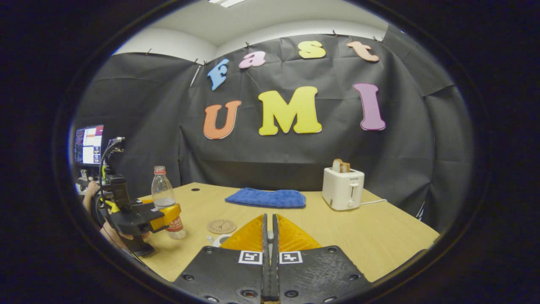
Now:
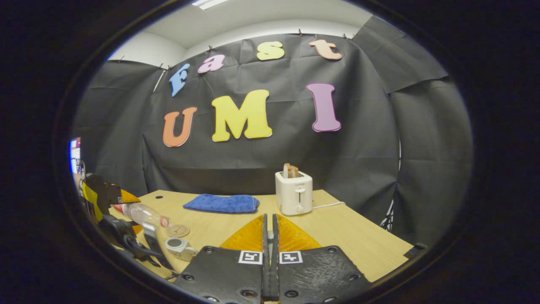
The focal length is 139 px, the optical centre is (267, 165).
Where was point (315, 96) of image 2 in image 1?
[362, 95]
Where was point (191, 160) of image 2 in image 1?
[235, 153]
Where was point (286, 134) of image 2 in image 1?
[335, 131]
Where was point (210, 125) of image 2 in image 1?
[256, 119]
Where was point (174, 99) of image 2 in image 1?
[215, 93]
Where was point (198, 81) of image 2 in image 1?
[240, 76]
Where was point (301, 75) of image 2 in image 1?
[345, 74]
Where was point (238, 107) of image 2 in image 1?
[287, 102]
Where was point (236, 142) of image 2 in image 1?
[284, 136]
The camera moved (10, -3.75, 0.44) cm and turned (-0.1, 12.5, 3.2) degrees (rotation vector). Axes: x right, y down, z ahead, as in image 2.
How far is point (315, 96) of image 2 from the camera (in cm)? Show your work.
Match in image 1: (362, 95)
Lens distortion: too large to triangulate
Depth by eye ≈ 62.9 cm
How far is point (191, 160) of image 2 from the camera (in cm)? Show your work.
Match in image 1: (235, 153)
Lens distortion: too large to triangulate
Depth by eye ≈ 83.1 cm
